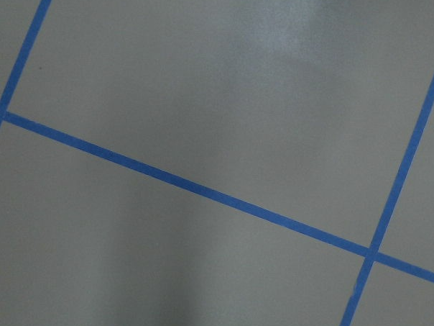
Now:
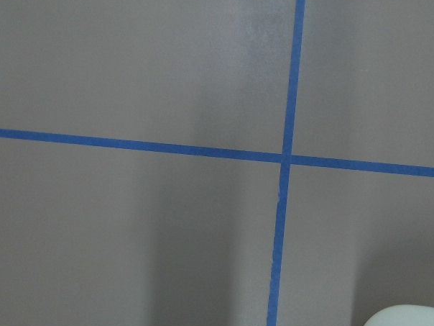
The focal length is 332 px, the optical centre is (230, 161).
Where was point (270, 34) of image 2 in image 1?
[392, 119]
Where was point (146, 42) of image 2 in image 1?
[258, 85]
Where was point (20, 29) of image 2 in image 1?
[115, 22]
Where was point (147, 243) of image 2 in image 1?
[206, 304]
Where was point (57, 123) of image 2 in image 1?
[135, 147]
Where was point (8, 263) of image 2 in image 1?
[45, 287]
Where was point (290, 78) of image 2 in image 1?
[399, 172]
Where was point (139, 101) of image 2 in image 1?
[234, 150]
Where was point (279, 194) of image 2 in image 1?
[355, 288]
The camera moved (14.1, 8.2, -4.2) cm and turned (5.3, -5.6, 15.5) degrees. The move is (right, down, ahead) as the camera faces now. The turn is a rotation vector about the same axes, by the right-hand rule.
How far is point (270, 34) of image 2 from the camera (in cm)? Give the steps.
Same point in image 1: (392, 119)
Lens distortion: small
With the camera's turn undone = (392, 119) rotated by (-5.3, 5.6, -15.5) degrees = (417, 100)
Disparity in x = 417 - 270 = 147 px
Pixels from centre = 417 - 230 = 187 px
Depth = (focal length · move right - pixels from centre · move ahead) / disparity = (332 · 14.1 - 187 · (-4.2)) / 147 = (4681.2 - (-785.4)) / 147 = 5466.6 / 147 = 37.2 cm
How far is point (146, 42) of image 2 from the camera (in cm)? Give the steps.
Same point in image 1: (258, 85)
Lens distortion: small
With the camera's turn undone = (258, 85) rotated by (-5.3, 5.6, -15.5) degrees = (273, 107)
Disparity in x = 273 - 146 = 127 px
Pixels from centre = 273 - 230 = 43 px
Depth = (focal length · move right - pixels from centre · move ahead) / disparity = (332 · 14.1 - 43 · (-4.2)) / 127 = (4681.2 - (-180.6)) / 127 = 4861.8 / 127 = 38.3 cm
